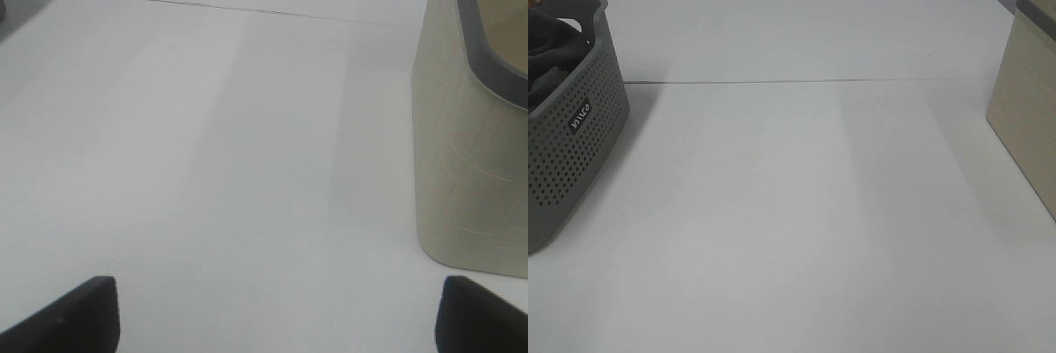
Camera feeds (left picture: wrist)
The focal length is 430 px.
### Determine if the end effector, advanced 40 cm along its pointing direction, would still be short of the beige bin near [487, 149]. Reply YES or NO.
NO

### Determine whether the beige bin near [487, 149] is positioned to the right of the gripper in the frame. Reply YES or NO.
YES

